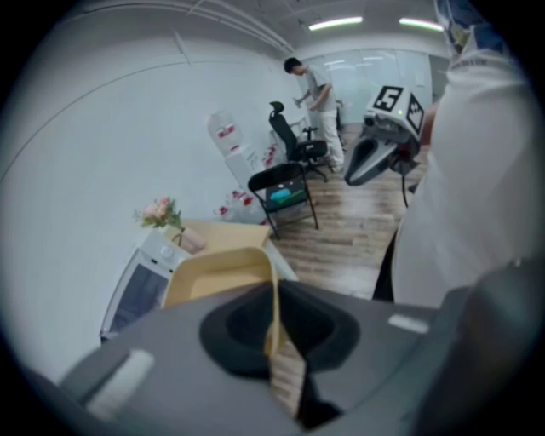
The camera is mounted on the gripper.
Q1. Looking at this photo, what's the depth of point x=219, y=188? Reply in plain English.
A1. 1.38m, roughly.

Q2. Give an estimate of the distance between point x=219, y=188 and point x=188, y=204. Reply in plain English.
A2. Best guess: 0.40m.

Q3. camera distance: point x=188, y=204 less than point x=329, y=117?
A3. Yes

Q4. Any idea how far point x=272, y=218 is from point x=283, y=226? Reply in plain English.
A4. About 0.22m, straight-line.

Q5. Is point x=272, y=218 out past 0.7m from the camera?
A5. Yes

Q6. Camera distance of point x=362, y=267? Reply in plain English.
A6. It's about 0.85m away.

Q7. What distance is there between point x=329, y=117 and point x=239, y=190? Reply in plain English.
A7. It's about 1.53m.

